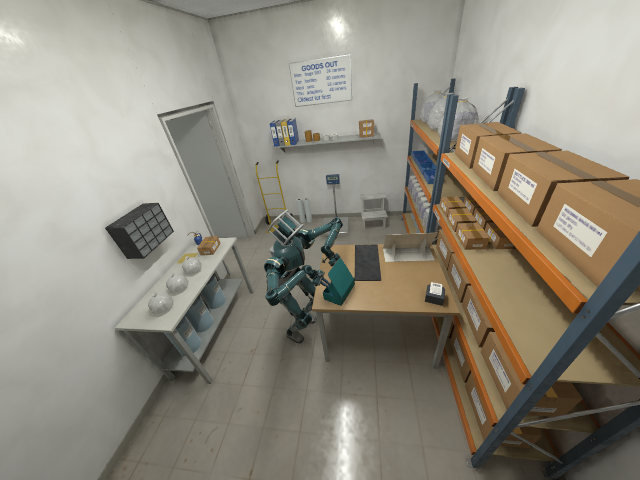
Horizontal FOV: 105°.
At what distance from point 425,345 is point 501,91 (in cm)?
234.8

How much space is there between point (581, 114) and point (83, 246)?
3155mm

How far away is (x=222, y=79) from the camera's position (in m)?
3.445

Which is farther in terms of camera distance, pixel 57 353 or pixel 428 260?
pixel 428 260

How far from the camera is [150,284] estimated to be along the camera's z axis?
2207 mm

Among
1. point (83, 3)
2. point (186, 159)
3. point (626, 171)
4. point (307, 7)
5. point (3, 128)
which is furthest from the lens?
point (186, 159)

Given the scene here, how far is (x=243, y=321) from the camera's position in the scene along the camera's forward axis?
2.836 meters

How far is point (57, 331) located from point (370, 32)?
4123 mm

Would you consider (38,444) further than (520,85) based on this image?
No

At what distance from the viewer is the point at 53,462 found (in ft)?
4.913

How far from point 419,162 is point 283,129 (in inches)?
76.49

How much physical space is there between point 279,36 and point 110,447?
4485 millimetres

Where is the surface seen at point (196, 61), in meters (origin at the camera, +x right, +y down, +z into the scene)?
(-1.463, -2.114, 2.901)

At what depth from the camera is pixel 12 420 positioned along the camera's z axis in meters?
1.328

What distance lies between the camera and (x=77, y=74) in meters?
1.671

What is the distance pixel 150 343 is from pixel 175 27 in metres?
3.188

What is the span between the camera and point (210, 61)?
10.418ft

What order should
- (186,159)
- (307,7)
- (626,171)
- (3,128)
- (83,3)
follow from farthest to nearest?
(186,159) → (307,7) → (83,3) → (3,128) → (626,171)

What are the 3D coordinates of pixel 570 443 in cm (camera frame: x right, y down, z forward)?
(148.6, 120.7, 145.3)

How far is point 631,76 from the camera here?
42.71 inches

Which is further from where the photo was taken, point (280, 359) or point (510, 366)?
point (280, 359)

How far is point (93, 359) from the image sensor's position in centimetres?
173.1

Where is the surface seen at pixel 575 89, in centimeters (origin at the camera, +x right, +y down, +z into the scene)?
(142.6, -84.0, 136.7)
